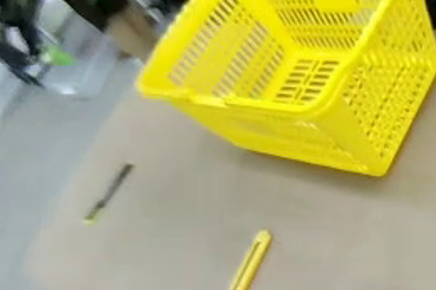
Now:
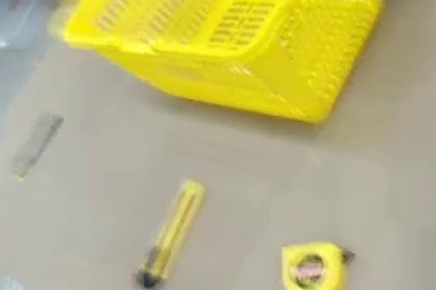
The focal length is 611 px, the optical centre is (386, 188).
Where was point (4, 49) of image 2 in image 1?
[72, 96]
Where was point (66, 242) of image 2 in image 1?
[134, 284]
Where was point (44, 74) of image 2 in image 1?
[115, 123]
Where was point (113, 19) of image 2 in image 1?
[184, 72]
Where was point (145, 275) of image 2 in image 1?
out of view
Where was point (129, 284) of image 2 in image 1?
out of view
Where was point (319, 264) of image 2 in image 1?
out of view
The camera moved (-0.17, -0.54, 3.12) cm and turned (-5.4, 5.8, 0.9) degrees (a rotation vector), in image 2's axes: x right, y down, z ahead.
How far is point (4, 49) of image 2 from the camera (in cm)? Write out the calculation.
In image 1: (72, 96)
Lens distortion: too large to triangulate
Depth: about 281.1 cm
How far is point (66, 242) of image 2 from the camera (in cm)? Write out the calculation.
In image 1: (134, 284)
Lens distortion: too large to triangulate
Depth: about 78.5 cm
